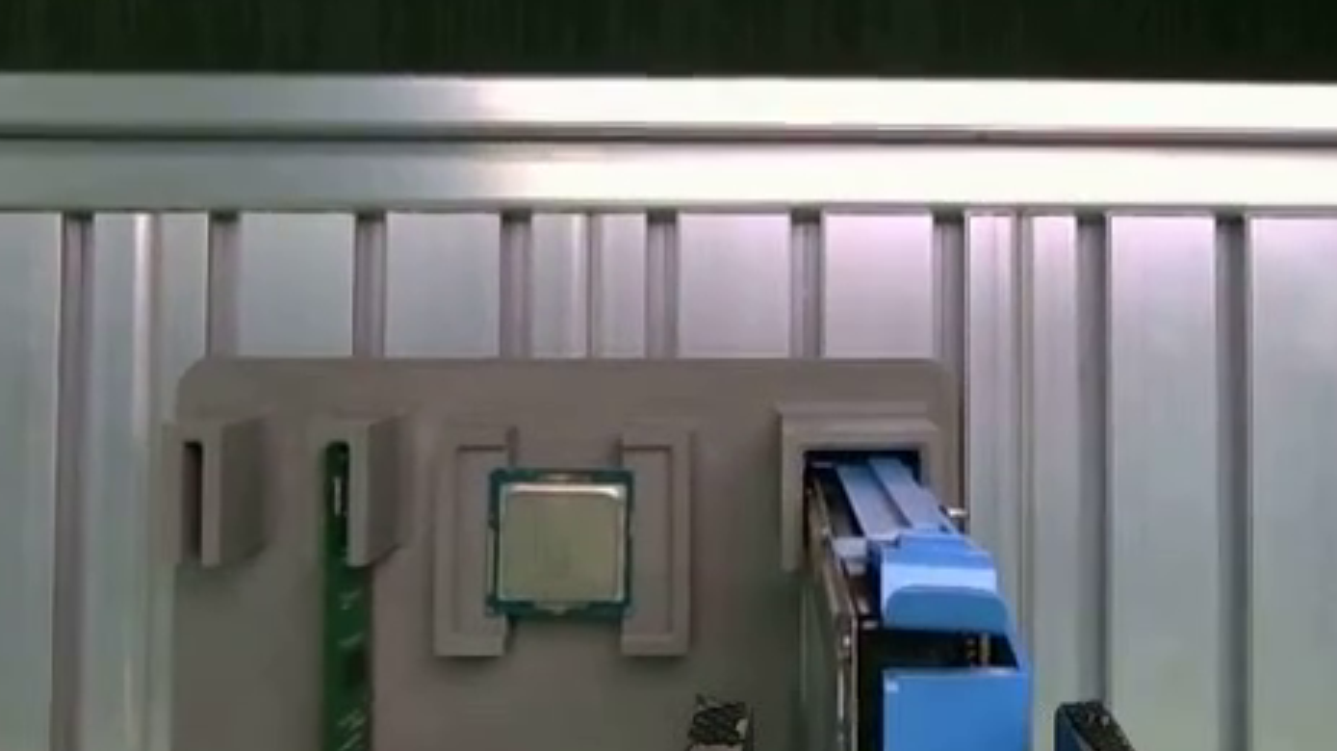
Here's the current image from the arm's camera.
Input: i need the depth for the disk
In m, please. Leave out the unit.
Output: 0.161
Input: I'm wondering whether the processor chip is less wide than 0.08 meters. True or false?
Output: True.
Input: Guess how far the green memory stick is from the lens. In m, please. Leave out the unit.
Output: 0.279
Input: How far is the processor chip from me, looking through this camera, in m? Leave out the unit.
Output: 0.287
